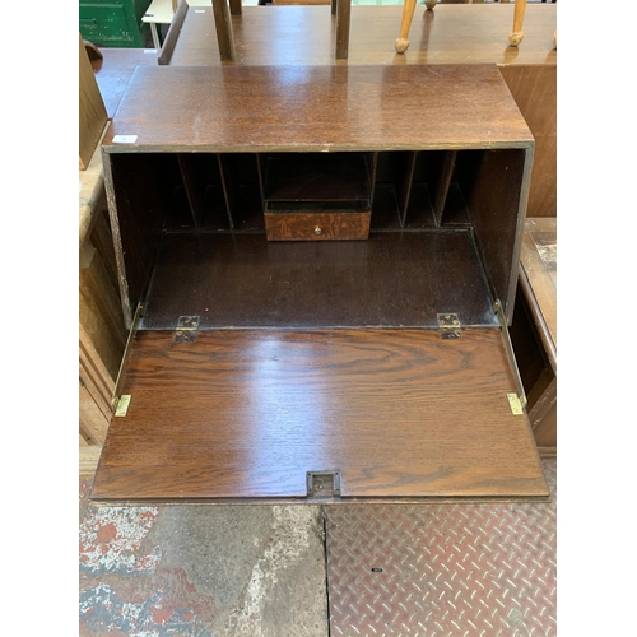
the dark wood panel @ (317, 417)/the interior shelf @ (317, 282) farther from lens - the interior shelf
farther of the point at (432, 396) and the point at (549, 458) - the point at (549, 458)
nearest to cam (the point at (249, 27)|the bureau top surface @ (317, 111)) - the bureau top surface @ (317, 111)
